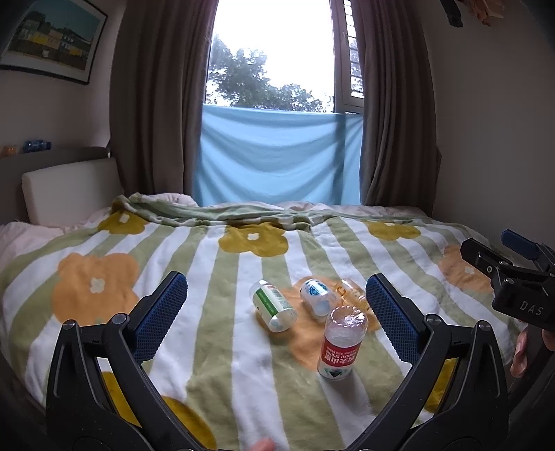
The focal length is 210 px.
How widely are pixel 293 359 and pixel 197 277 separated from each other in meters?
0.335

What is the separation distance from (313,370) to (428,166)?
4.731ft

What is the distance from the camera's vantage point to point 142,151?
1.003m

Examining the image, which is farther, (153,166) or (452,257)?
(153,166)

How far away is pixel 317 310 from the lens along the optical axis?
415mm

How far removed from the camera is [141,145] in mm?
1000

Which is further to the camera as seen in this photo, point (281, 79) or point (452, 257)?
point (281, 79)

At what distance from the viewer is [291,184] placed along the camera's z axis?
136.0 cm

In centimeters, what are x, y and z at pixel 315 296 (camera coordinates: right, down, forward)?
(7.8, 17.4, 41.8)

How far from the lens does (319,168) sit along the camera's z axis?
1.357 meters

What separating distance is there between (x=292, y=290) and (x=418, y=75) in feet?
5.137

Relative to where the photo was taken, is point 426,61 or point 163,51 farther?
point 426,61

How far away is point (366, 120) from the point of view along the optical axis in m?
1.164

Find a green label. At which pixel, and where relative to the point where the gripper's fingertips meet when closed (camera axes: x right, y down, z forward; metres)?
(272, 306), offset (-0.010, 0.140, 0.244)

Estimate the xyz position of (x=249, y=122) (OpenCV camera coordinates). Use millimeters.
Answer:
(-176, -554, 1230)

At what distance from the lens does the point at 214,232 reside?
767 millimetres

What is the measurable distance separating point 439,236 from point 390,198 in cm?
63.8

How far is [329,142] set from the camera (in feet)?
4.327
